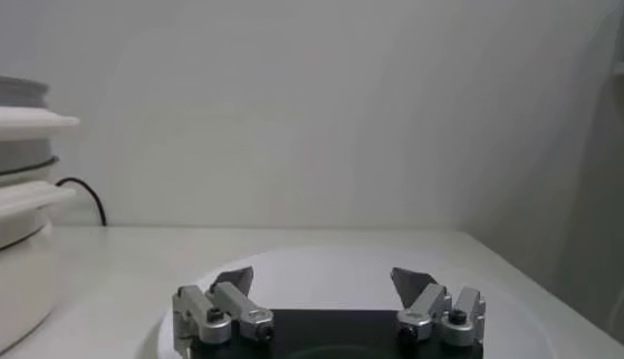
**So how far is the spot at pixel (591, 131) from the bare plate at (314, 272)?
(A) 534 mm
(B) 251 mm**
(A) 534 mm

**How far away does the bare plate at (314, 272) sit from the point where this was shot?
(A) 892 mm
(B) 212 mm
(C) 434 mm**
(C) 434 mm

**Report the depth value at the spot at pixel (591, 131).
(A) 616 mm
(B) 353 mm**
(A) 616 mm

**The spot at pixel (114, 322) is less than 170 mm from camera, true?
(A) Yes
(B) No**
(B) No

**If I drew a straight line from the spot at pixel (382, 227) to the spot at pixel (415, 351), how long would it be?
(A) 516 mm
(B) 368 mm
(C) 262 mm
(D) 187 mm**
(A) 516 mm

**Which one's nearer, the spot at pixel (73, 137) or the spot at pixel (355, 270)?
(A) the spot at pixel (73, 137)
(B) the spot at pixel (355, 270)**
(B) the spot at pixel (355, 270)

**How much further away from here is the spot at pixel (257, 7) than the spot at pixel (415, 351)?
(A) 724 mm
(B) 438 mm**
(B) 438 mm

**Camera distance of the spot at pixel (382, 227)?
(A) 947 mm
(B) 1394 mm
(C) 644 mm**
(C) 644 mm

